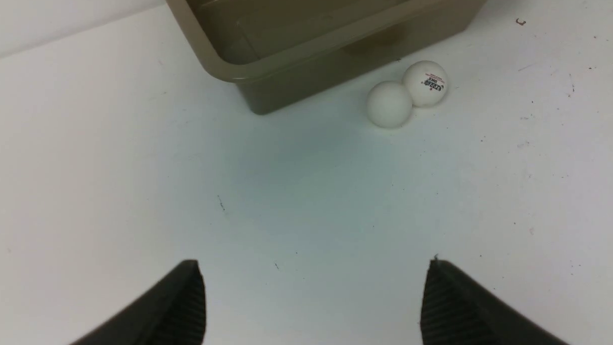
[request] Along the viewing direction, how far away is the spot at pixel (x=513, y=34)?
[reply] 46.8 cm
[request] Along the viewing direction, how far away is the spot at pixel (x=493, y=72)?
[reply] 44.3 cm
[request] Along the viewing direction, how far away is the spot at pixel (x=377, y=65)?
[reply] 43.6 cm
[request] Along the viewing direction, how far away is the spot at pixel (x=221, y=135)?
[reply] 41.2 cm
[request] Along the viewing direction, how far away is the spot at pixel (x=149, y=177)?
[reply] 39.2 cm
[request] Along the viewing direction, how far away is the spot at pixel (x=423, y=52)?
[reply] 45.7 cm
